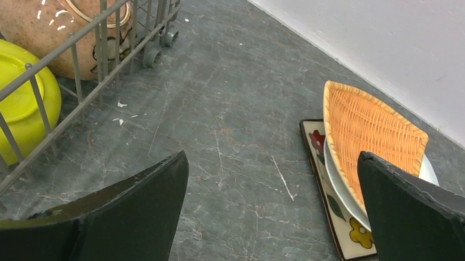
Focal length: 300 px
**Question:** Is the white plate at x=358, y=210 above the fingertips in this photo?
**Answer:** no

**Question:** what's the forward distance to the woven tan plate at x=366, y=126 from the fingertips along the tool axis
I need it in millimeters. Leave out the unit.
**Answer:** 211

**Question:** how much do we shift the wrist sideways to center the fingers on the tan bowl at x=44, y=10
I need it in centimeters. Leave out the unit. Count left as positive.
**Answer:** 20.3

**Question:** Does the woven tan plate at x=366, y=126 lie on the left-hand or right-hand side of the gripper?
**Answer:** right

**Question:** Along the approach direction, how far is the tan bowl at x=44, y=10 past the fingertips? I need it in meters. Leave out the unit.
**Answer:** 0.163

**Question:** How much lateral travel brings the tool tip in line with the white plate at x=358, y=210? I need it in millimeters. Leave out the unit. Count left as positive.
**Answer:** -103

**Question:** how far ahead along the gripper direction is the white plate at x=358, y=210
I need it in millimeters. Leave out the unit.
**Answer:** 70

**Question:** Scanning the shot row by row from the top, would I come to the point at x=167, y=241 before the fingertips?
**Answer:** no

